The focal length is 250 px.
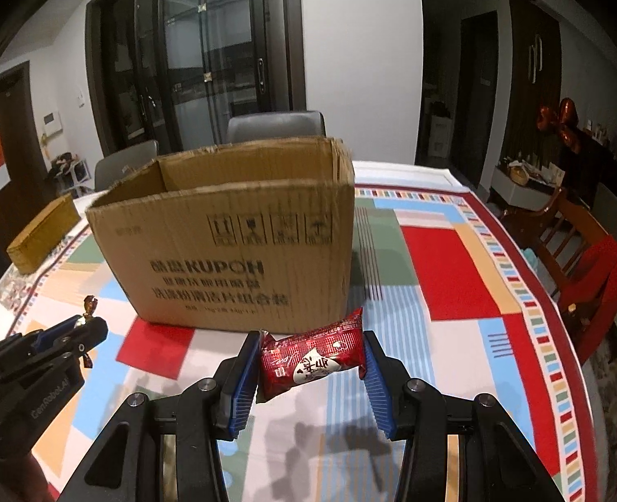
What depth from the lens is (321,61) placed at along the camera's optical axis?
3.280ft

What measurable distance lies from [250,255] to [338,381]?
0.431ft

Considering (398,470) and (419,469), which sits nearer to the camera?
(419,469)

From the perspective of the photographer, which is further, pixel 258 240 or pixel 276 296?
pixel 276 296

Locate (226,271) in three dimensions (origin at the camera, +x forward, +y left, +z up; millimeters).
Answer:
(185, 62, -15)

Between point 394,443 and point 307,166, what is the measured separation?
28.9 centimetres

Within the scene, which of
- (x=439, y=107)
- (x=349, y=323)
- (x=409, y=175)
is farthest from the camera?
(x=439, y=107)

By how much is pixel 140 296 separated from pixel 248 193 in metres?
0.173

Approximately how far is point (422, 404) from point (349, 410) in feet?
0.485

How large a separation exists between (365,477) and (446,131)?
363.8cm

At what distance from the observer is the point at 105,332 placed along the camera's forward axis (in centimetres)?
13.8

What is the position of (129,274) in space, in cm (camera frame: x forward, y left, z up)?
(19.5, 17.0, -1.9)

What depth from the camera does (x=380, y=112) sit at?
1.134 metres

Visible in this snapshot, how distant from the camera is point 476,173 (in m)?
2.263

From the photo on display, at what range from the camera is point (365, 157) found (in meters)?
1.309

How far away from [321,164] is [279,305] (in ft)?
0.540

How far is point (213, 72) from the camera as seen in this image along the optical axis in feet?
3.759

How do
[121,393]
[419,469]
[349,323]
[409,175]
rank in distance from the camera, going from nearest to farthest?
[419,469] < [349,323] < [121,393] < [409,175]

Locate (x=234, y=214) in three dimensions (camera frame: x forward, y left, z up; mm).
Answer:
(155, 47, 24)

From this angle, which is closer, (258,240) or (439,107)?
(258,240)

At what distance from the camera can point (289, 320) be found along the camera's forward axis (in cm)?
21.9

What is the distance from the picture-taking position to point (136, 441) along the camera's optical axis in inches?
1.55

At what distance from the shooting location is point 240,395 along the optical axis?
68 mm
